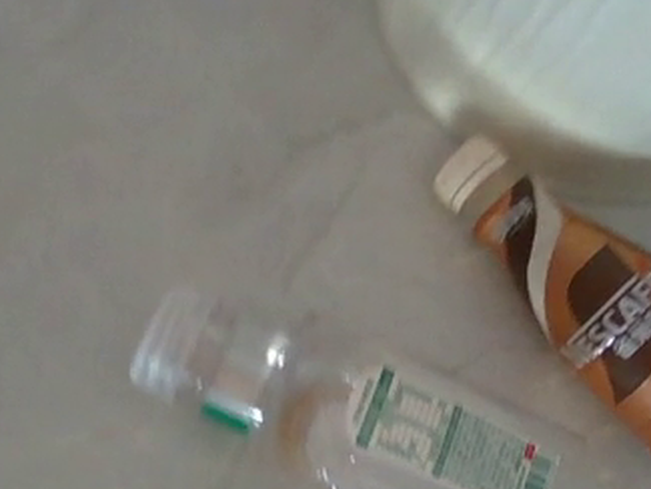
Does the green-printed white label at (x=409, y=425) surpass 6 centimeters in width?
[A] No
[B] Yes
A

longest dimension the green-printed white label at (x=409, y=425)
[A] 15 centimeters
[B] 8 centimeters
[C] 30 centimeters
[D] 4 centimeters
B

